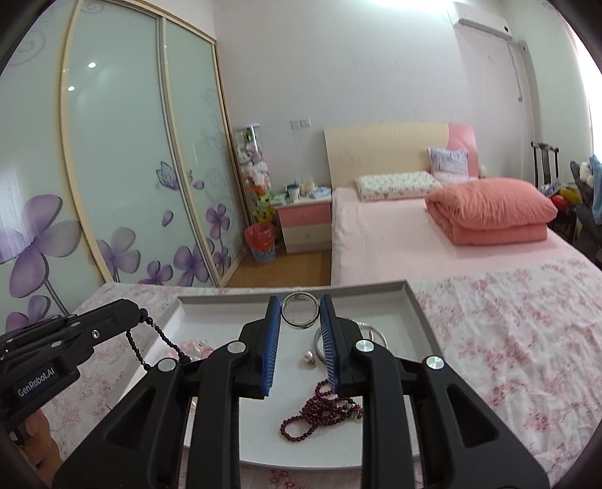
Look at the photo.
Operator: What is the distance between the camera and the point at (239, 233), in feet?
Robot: 7.0 feet
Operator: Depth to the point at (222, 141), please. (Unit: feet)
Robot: 6.2 feet
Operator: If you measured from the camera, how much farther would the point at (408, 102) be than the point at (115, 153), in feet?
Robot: 2.8 feet
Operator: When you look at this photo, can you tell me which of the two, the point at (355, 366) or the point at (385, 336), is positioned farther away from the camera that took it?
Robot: The point at (385, 336)
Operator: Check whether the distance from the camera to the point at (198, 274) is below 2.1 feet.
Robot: No
